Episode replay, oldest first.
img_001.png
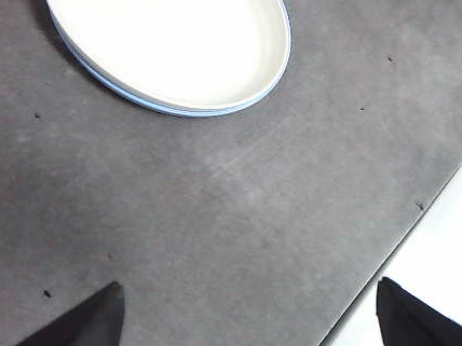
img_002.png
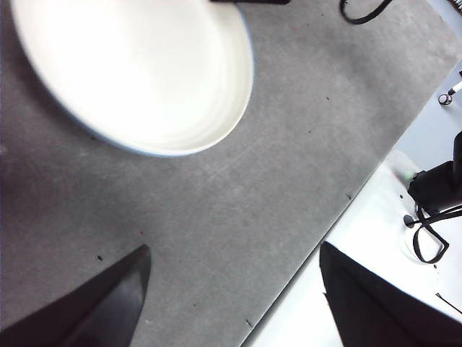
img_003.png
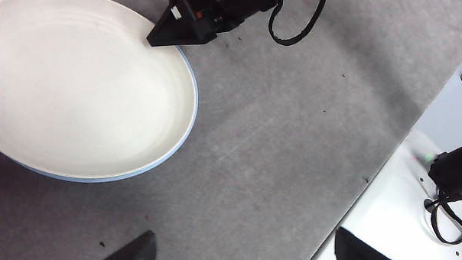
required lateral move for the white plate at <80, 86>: left
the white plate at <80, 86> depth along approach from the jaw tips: 23.1 cm
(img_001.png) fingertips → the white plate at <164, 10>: 34.6 cm
